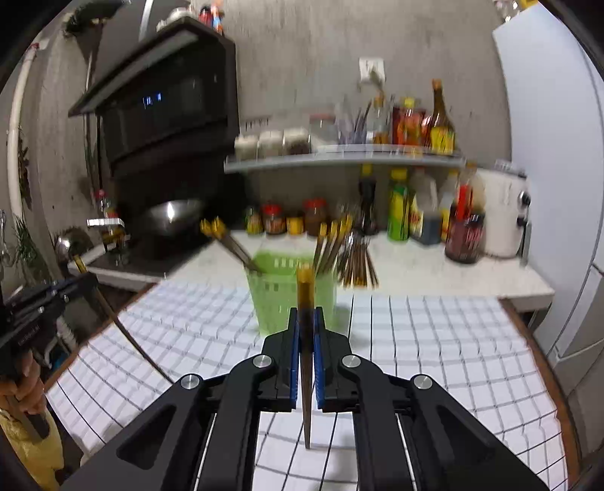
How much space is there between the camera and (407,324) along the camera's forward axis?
0.393m

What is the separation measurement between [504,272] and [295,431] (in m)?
0.682

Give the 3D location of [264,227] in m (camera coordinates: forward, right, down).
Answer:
(0.892, -0.161, -0.122)

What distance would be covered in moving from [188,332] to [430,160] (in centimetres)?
76.9

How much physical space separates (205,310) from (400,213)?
0.638m

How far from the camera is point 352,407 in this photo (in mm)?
65

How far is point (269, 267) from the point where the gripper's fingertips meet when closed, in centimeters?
30.6

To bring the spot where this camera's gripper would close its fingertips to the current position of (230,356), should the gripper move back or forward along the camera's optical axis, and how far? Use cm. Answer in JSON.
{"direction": "forward", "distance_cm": 22.7}

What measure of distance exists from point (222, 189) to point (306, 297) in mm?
917

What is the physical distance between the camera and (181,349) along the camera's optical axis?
1.191 feet

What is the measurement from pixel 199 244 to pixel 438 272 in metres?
0.823

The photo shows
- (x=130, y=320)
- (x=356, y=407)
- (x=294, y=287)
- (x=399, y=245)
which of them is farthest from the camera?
(x=399, y=245)

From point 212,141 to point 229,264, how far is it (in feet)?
1.645

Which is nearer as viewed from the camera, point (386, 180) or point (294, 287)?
point (294, 287)

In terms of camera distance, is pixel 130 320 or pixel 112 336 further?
pixel 130 320

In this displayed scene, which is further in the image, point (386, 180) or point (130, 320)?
point (386, 180)

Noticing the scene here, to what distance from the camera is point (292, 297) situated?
350 millimetres

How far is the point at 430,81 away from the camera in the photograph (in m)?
0.552

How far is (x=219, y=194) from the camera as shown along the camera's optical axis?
0.903 metres

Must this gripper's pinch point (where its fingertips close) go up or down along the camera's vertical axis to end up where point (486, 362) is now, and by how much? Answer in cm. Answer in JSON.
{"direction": "down", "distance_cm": 13.5}

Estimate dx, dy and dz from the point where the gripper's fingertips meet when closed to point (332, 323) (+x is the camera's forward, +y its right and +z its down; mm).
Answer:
(254, 45, 73)

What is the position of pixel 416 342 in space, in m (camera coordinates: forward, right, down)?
(0.347, 0.189, 0.143)

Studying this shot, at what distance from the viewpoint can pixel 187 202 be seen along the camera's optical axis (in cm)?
94.3

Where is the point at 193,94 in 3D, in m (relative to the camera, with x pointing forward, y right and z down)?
(0.679, -0.449, -0.656)

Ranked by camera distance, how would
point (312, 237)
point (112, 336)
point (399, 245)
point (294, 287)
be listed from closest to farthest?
point (294, 287) < point (112, 336) < point (399, 245) < point (312, 237)

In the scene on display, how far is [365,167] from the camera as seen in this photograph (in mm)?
726

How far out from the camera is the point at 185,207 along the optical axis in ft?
3.070
